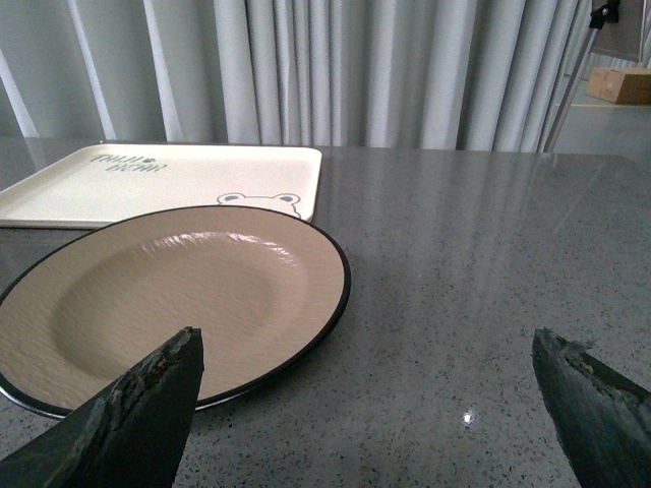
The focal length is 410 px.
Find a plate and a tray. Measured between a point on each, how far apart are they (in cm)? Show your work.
Plate: pixel (153, 294), depth ≈ 30.6 cm
Tray: pixel (153, 184), depth ≈ 54.5 cm
Gap in the image plane ≈ 15.9 cm
Depth gap = 54.5 - 30.6 = 23.9 cm
Total distance = √(gap in the image plane² + depth gap²) = √(15.9² + 23.9²) = 28.7 cm
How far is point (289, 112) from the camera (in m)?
0.677
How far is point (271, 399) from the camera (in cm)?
24.7
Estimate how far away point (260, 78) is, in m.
0.658
